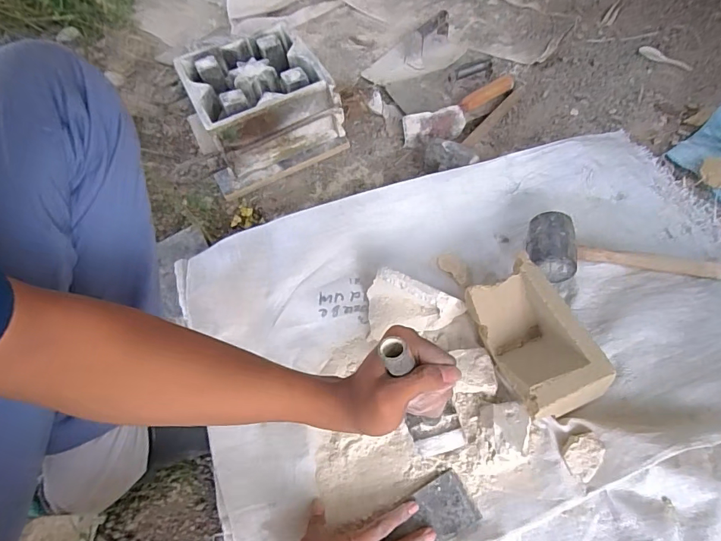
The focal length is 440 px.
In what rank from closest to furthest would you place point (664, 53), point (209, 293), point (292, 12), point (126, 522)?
point (126, 522), point (209, 293), point (664, 53), point (292, 12)

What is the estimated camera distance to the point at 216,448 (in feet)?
1.785

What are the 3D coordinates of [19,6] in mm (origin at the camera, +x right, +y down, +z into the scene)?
(-792, -617, 1088)

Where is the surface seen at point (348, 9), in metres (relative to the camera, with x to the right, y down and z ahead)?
(-0.027, -0.647, 1.093)

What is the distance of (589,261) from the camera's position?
642 mm

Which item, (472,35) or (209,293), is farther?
(472,35)

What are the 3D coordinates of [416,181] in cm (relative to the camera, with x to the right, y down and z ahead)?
(9.6, -14.9, 72.6)

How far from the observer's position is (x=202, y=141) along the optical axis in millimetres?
915

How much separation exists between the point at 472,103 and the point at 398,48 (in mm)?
260

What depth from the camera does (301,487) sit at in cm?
55.2

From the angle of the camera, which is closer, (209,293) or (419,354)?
(419,354)

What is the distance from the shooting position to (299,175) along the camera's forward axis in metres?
0.828

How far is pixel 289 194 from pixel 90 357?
528 mm

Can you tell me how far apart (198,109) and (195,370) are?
0.550 metres

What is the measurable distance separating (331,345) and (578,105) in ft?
2.232

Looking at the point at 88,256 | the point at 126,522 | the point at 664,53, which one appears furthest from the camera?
the point at 664,53

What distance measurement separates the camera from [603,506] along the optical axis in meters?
0.494

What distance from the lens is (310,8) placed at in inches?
43.52

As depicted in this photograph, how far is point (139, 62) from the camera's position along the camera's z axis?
41.20 inches

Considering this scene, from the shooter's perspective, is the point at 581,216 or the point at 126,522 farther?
the point at 581,216

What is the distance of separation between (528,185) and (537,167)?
0.035 metres

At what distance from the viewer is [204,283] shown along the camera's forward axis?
2.216 ft

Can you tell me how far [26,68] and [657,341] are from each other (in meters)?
0.785
